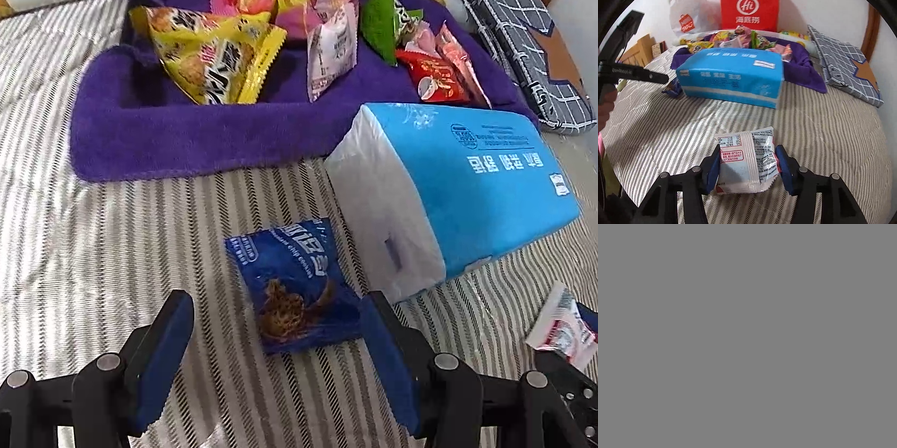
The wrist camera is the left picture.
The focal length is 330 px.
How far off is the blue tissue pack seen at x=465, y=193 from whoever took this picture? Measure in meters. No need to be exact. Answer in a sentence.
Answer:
The distance between the lens and the blue tissue pack seen at x=465, y=193 is 0.12 meters.
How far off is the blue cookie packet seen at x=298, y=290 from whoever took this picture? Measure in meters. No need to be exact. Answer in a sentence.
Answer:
The distance between the lens and the blue cookie packet seen at x=298, y=290 is 0.14 meters.
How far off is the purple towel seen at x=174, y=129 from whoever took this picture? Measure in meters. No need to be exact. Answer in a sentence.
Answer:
The distance between the lens and the purple towel seen at x=174, y=129 is 0.14 meters.
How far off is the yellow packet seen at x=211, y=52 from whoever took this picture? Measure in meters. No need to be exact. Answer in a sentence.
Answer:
The distance between the lens and the yellow packet seen at x=211, y=52 is 0.15 meters.
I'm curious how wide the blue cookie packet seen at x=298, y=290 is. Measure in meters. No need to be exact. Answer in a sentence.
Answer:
To grasp the blue cookie packet seen at x=298, y=290, the gripper must open about 0.04 meters.
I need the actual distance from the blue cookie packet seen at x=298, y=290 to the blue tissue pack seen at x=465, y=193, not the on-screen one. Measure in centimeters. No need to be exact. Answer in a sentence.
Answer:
The 3D distance between the blue cookie packet seen at x=298, y=290 and the blue tissue pack seen at x=465, y=193 comes to 8 centimeters.
